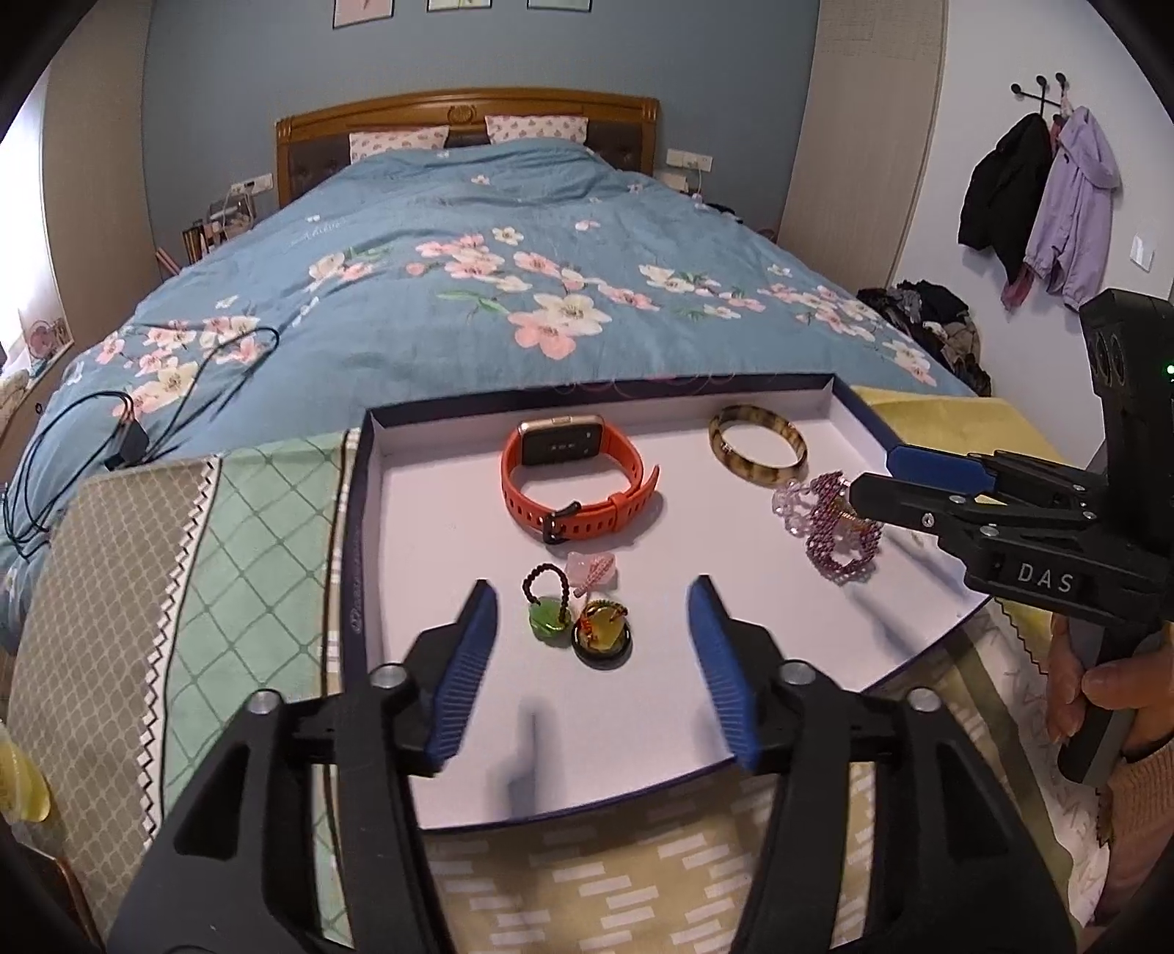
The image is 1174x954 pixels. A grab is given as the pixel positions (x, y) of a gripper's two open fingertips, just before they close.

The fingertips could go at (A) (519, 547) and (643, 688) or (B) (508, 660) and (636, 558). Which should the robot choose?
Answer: A

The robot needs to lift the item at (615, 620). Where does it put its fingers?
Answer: [[522, 550], [632, 689]]

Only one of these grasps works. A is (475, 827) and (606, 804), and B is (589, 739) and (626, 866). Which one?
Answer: B

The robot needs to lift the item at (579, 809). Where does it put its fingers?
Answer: [[562, 776], [584, 848]]

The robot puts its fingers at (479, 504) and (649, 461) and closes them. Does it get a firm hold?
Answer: Yes

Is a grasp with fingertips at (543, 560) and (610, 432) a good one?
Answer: Yes

